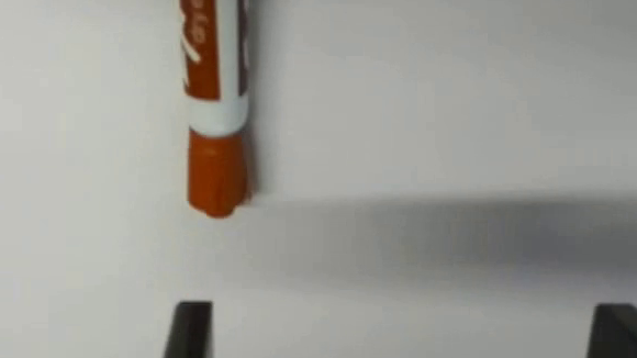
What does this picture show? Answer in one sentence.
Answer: It shows a robot gripper's view of a marker with an orange-red cap lying on a light surface.
The point at (112, 210) vs the point at (197, 60): how much deeper into the scene is the first in cm?
Answer: The range offset of the point at (112, 210) beyond the point at (197, 60) is 4.3 cm.
Tell me if the point at (478, 157) is nearer to the camera than 30 cm.
Answer: Yes.
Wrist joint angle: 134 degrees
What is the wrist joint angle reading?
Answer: The wrist joint angle reads 134 degrees.
How far back from the lens is the label at (197, 3) in cm?
Answer: From the viewpoint of this photo, the label at (197, 3) is 19.2 cm away.
How far into the scene is the point at (321, 81), counting from the camera in cm?
Answer: The estimated depth of the point at (321, 81) from the camera is 21.6 cm.
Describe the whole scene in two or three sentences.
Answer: An orange-red and white dry erase marker lies on a plain pale surface, with its cap pointing toward the bottom of the picture. A blurry grey shadow stretches across the surface to the right. Two dark gripper fingertips show at the bottom edge.
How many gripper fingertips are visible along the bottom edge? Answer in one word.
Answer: Two
